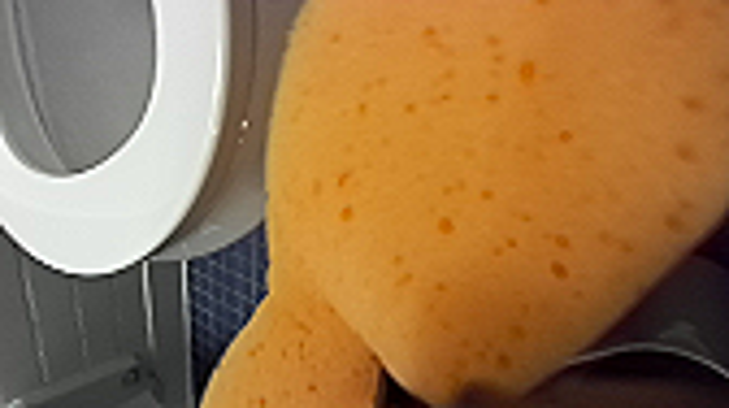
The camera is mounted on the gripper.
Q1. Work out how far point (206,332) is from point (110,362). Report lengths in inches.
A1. around 9.7 inches

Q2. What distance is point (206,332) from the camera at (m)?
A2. around 1.101 meters

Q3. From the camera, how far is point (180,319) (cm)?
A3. around 106.1 centimeters

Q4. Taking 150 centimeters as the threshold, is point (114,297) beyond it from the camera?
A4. nope

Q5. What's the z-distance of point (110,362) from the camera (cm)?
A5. around 91.3 centimeters

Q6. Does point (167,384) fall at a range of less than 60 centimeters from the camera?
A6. nope

